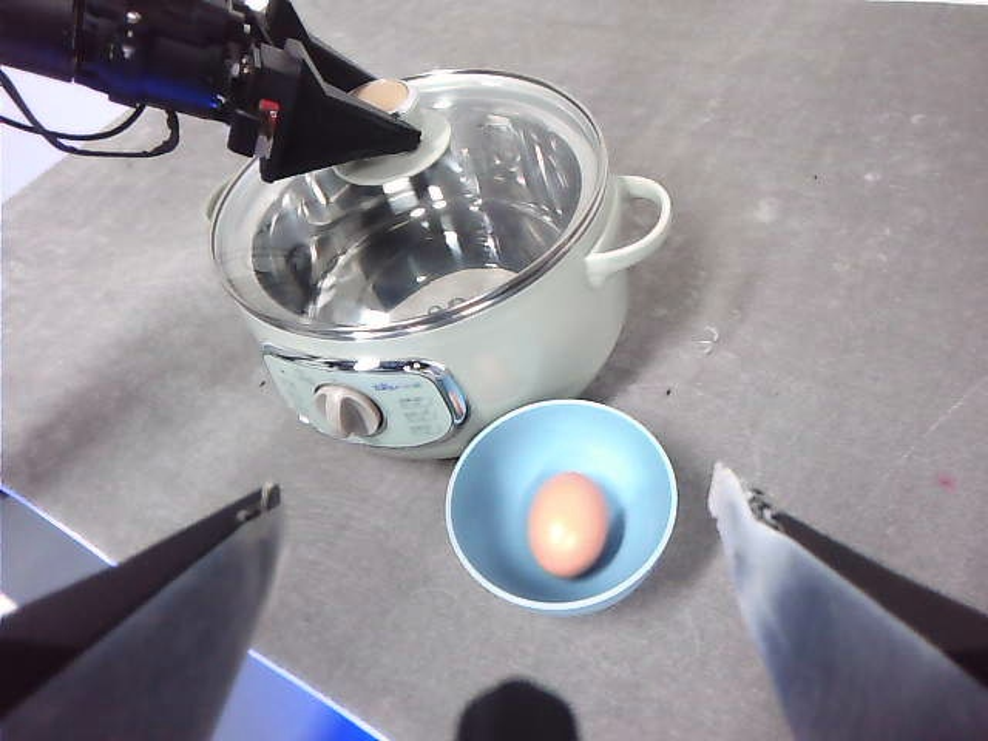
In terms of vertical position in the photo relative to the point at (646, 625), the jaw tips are further up.
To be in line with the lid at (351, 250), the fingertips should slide 0.112 metres left.
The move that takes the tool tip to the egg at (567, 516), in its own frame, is 0.033 metres right, 0.134 metres down and 0.200 metres forward.
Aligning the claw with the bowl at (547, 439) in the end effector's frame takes 0.025 metres right and 0.114 metres down.
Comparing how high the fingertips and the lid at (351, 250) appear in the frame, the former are lower.
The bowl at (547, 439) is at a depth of 0.408 metres.
